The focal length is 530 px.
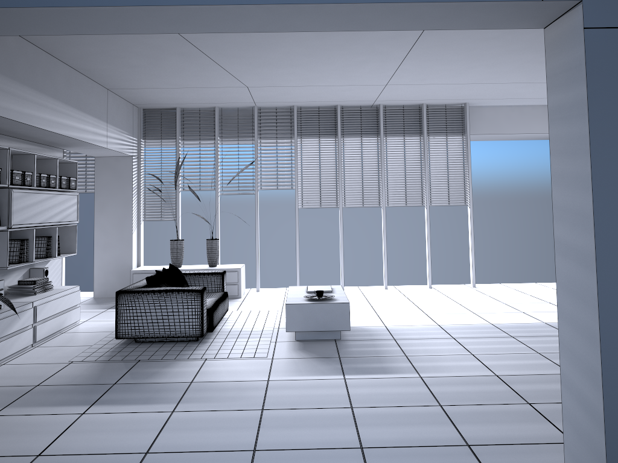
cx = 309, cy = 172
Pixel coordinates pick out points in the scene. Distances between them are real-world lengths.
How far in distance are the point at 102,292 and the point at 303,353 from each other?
15.3 feet

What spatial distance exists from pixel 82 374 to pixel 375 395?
2.45m

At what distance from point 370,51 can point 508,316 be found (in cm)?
358

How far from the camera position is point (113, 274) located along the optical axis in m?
8.37

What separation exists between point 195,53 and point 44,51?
156 centimetres

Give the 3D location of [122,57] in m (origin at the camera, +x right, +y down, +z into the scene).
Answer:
(-2.07, -1.28, 5.90)

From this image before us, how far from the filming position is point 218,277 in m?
6.77

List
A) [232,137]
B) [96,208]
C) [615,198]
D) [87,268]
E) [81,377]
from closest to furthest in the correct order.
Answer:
[615,198] < [81,377] < [96,208] < [232,137] < [87,268]

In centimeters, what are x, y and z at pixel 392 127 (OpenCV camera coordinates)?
(141, -76, 895)

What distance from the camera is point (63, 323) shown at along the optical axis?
6.02 metres

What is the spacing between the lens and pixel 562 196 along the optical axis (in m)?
2.47

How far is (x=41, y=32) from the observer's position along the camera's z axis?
8.37 feet

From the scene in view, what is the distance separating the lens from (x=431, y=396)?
3.78 m

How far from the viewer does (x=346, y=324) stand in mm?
5363

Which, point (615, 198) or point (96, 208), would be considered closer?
point (615, 198)

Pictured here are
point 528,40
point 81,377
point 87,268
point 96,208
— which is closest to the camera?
point 81,377

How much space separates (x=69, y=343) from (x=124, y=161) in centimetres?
359

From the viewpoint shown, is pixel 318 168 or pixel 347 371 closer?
pixel 347 371

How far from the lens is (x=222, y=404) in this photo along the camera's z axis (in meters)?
3.70

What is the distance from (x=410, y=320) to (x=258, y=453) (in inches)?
144

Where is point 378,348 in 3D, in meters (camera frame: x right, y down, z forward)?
(0.66, 1.68, 5.09)

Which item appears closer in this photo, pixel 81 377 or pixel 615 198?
pixel 615 198

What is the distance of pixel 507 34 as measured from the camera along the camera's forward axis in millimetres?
5325
